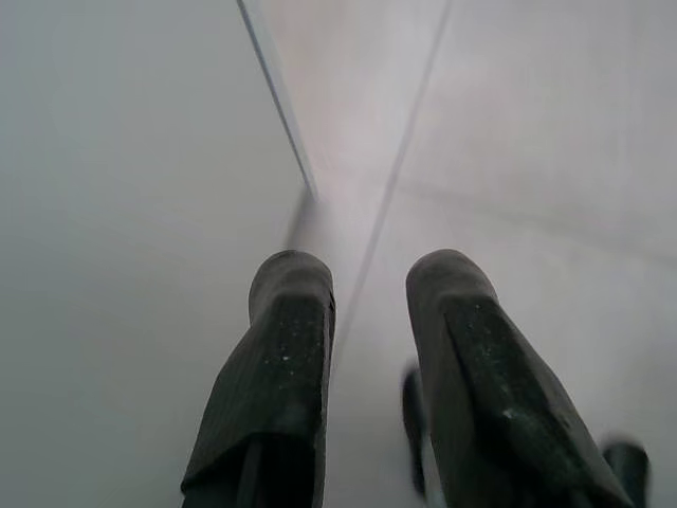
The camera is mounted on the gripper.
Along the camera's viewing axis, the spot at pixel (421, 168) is 71.8 cm out.
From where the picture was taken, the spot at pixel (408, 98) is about 74.6 cm away.
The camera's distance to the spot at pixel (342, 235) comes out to 70.5 cm.
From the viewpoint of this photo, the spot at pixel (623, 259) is 66.5 cm away.
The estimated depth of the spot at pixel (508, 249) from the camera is 68.0 cm.
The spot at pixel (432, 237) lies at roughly 69.4 cm from the camera.
